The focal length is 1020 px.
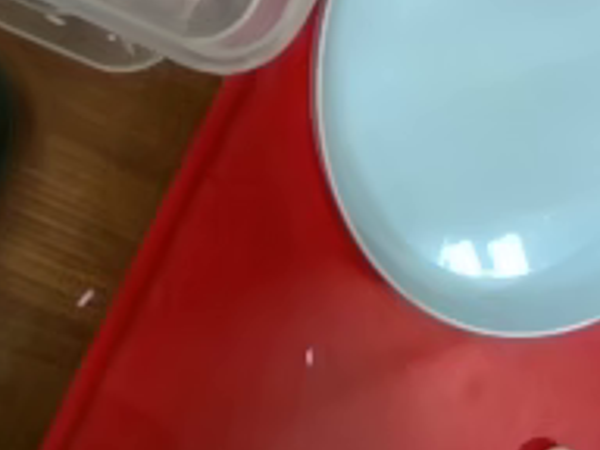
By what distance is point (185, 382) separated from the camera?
13.24 inches

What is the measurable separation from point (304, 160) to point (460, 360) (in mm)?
100

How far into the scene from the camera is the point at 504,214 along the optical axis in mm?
380

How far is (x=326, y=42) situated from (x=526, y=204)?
0.103 metres

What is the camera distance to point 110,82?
0.998 feet

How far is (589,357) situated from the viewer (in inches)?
16.35

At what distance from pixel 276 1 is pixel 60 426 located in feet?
0.557

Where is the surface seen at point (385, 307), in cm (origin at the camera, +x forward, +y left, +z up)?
(36.6, -2.8, -2.8)

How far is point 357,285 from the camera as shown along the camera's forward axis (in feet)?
1.178

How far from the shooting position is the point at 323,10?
315mm

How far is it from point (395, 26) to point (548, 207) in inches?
3.70

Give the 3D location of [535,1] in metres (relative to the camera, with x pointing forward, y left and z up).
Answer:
(0.367, -0.080, 0.078)

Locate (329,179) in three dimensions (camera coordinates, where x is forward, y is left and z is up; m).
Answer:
(0.321, -0.008, 0.014)

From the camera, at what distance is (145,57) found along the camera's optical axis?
0.305 metres

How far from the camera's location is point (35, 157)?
0.298 meters

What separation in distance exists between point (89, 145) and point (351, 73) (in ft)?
0.296

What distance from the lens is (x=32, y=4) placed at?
0.284 m
